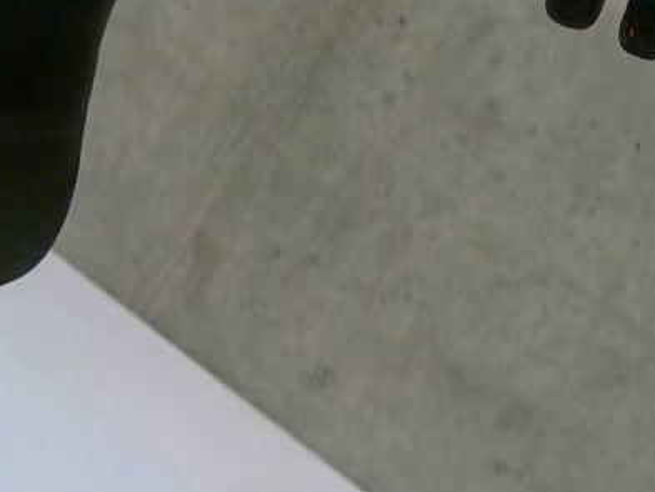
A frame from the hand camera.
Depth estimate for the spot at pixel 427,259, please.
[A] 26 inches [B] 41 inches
A
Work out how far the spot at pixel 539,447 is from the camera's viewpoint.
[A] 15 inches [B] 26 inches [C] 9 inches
B
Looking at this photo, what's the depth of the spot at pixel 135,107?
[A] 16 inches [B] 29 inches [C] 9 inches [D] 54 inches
B
